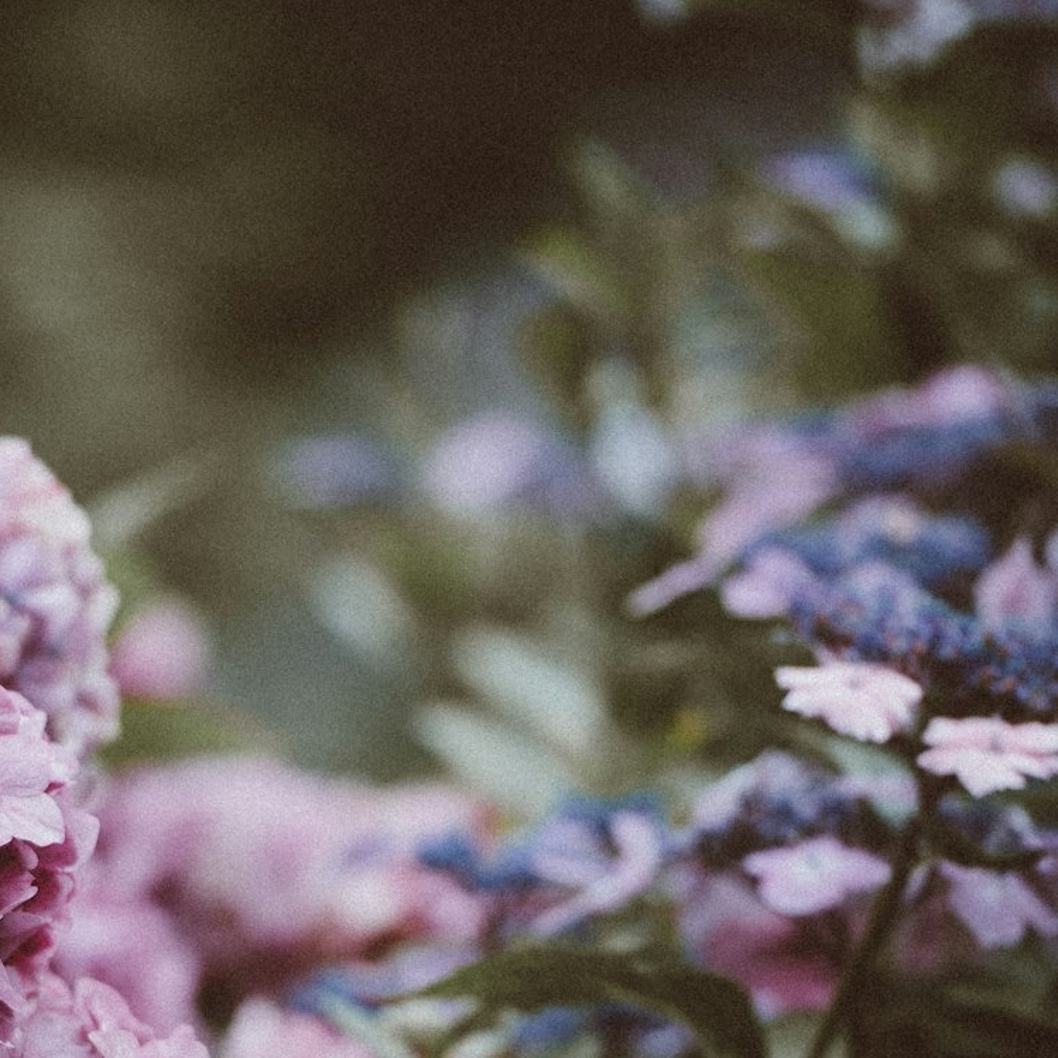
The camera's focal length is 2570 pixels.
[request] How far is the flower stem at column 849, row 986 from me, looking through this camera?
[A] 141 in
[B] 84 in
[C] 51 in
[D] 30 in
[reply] D
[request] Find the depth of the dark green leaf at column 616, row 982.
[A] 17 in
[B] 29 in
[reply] B
